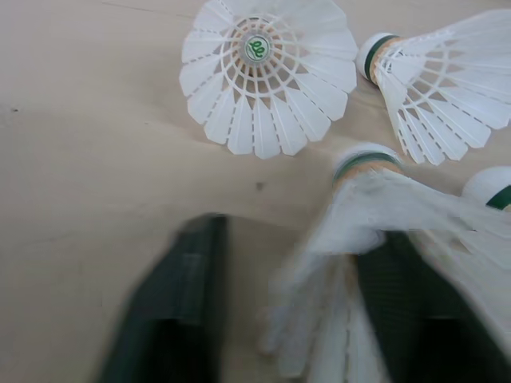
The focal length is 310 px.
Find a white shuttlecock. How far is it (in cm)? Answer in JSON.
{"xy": [268, 72], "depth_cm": 13.1}
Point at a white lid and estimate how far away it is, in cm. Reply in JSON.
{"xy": [364, 51], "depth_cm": 17.2}
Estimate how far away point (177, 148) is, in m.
0.122
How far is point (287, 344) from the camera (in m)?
0.084
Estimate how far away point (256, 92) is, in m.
0.131
